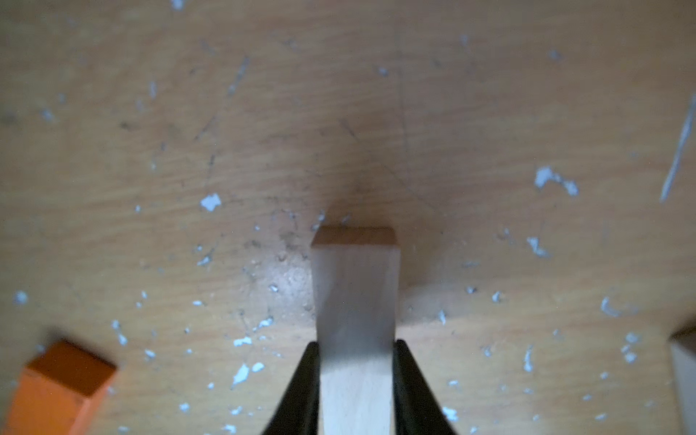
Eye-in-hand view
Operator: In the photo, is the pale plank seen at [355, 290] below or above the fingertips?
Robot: above
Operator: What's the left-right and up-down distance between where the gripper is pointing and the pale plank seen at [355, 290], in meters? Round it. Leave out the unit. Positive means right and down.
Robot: [+0.00, -0.03]
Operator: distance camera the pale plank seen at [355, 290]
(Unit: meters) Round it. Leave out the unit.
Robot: 0.08
